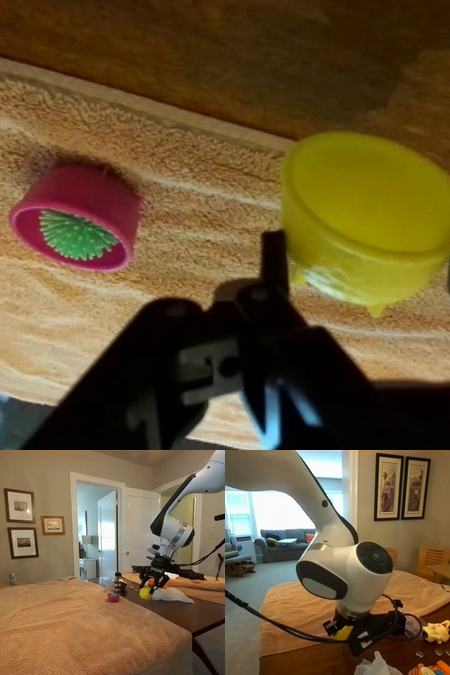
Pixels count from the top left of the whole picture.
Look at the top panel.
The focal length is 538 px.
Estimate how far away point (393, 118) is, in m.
0.213
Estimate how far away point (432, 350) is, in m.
0.369
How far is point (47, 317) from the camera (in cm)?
45.9
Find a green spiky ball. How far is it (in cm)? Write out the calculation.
Location: (76, 236)
Edge pixels: (40, 226), (112, 250)
Size in pixels = sqrt((112 - 40)^2 + (250 - 226)^2) = 76 px
Physical size ≈ 3.6 cm
Depth = focal length * physical size / size in pixels = 538 * 3.6 / 76 = 25.5 cm
